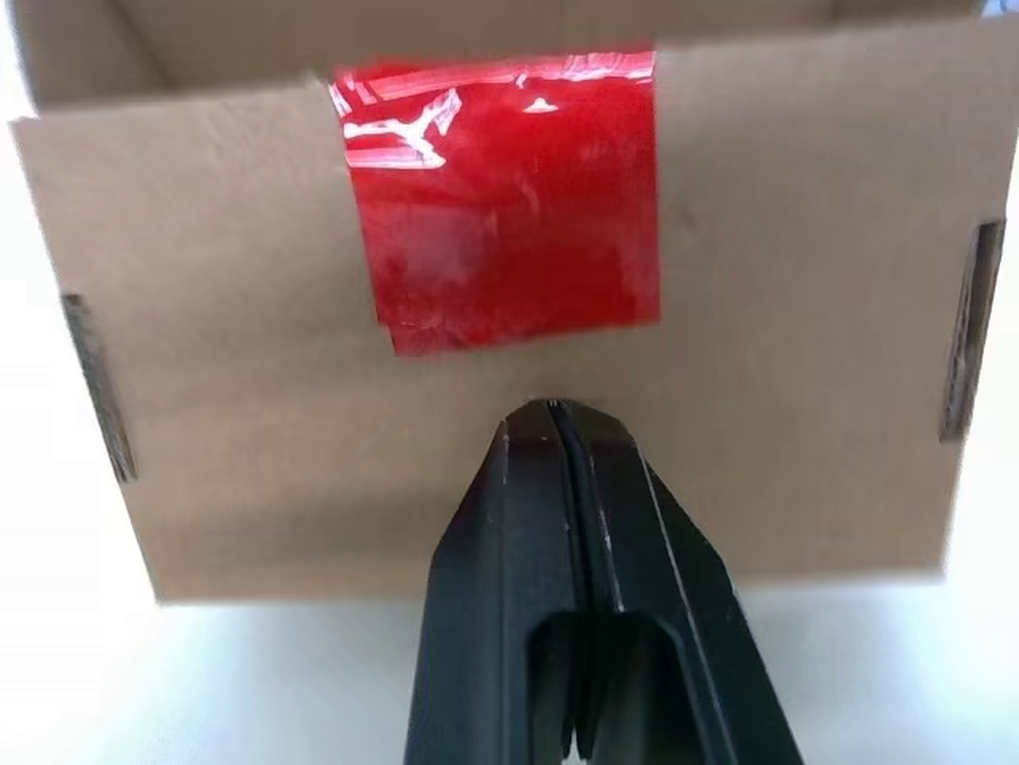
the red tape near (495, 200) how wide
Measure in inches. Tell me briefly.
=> The span of the red tape near (495, 200) from edge to edge is 1.6 inches.
